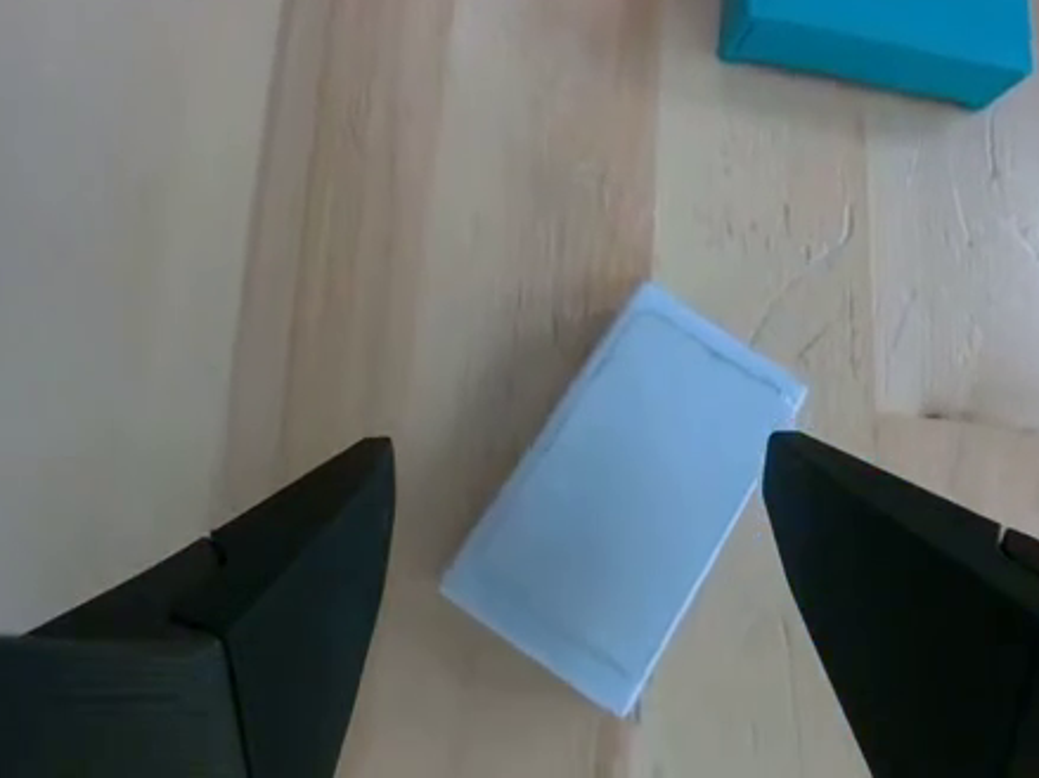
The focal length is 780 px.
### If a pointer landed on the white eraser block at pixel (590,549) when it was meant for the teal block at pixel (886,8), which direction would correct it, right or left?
Right

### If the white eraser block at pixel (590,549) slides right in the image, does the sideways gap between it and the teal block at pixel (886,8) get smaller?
Yes

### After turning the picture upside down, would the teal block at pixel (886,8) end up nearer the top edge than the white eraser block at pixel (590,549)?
No

